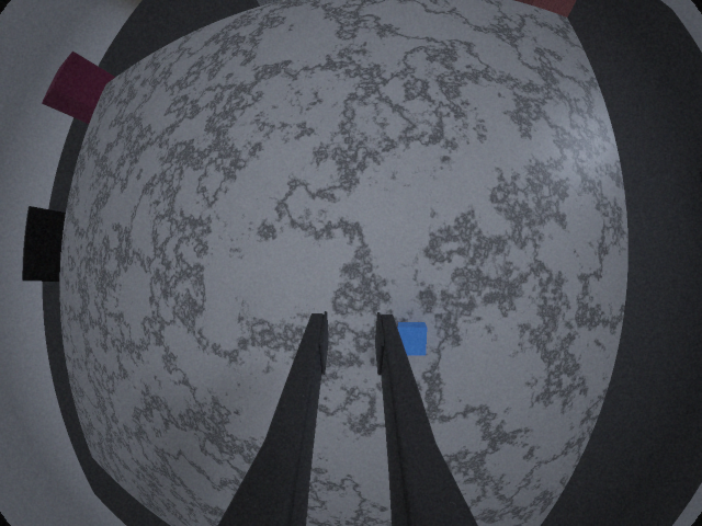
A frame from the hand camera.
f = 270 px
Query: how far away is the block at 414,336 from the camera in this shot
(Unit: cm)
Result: 18.3 cm
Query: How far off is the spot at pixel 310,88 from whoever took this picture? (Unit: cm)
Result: 23.0 cm
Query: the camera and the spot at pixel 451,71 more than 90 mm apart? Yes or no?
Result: Yes
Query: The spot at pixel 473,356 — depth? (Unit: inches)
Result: 7.6 in
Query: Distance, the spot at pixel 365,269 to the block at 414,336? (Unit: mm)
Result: 66 mm
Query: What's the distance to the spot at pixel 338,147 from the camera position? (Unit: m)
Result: 0.221 m
